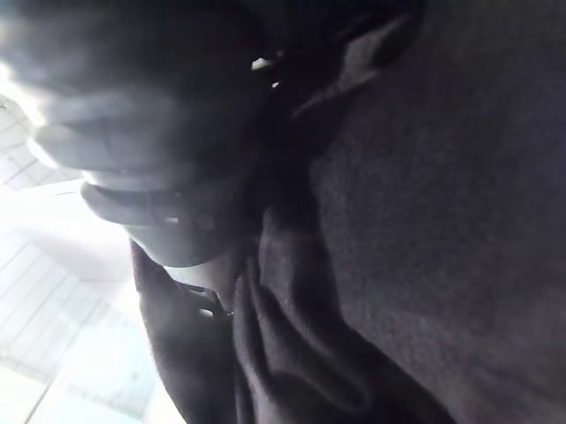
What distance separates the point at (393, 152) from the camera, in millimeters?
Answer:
48 mm
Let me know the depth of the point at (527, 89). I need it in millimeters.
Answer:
37 mm
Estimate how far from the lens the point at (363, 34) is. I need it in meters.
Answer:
0.05 m
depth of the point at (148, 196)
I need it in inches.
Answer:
2 in
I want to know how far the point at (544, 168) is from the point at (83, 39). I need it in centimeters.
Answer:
6 cm
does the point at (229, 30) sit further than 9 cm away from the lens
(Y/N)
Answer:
N
